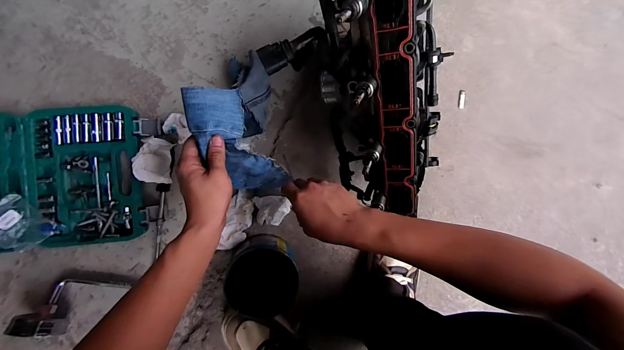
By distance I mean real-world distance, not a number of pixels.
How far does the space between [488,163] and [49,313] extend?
91.8 centimetres

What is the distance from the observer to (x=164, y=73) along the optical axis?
52.0 cm

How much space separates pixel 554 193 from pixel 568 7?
438mm

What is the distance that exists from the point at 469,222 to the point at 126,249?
2.373 ft

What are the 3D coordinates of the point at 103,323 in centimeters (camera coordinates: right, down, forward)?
(-21.4, 15.3, 27.6)

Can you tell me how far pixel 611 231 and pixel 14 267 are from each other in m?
1.38

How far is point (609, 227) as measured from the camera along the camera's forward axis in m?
0.71

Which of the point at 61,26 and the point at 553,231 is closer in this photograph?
the point at 61,26

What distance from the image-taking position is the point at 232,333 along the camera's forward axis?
487 mm

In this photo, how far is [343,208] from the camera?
0.34 m

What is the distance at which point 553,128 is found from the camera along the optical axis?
0.65 m

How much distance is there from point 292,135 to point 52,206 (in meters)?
0.46

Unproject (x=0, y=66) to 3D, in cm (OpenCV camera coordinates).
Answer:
(-56.4, -19.7, 48.6)

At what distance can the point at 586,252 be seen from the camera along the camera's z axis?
68.3cm

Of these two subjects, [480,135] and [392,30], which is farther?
[480,135]

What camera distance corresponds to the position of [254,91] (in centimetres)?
48.0

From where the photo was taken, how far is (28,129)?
484 millimetres

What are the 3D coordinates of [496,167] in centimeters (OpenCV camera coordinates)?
(42.8, -1.7, 62.3)

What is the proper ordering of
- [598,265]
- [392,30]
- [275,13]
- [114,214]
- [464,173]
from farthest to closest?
[598,265], [464,173], [275,13], [114,214], [392,30]

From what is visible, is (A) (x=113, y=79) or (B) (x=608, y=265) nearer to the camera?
(A) (x=113, y=79)

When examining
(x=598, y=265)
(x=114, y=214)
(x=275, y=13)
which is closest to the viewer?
(x=114, y=214)

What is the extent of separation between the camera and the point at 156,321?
0.28 meters

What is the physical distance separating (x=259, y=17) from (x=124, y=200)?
442mm
